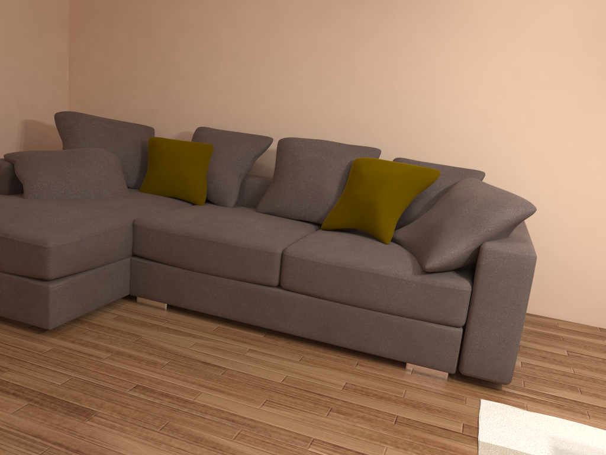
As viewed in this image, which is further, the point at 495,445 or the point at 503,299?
the point at 503,299

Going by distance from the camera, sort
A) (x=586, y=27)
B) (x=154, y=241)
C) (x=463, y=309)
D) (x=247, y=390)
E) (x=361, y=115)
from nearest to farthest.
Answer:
(x=247, y=390), (x=463, y=309), (x=154, y=241), (x=586, y=27), (x=361, y=115)

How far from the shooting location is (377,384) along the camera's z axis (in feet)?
8.68

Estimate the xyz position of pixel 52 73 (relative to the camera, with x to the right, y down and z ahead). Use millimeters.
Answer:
(-2280, -1402, 4774)

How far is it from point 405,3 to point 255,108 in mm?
1417

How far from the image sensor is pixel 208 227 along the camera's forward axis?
10.3 ft

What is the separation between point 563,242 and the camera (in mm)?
3767

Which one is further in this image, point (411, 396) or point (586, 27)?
point (586, 27)

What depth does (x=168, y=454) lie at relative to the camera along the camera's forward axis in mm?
1961

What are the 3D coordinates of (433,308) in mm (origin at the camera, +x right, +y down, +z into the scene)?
(668, 413, 2685)

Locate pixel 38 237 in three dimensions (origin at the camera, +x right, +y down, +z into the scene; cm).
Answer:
(-135, 5, 269)

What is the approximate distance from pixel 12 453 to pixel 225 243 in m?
1.47

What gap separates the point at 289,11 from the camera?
4.15 metres

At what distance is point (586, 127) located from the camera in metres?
3.60

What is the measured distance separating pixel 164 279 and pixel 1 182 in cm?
137

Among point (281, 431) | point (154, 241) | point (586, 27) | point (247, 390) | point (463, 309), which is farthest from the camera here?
point (586, 27)

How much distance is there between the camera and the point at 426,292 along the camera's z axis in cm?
268

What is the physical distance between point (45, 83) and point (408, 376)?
405 centimetres

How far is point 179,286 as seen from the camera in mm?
3194

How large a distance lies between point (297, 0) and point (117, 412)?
3275 millimetres

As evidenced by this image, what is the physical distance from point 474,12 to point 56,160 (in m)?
3.05

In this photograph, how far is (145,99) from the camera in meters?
4.72

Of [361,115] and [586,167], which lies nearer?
[586,167]
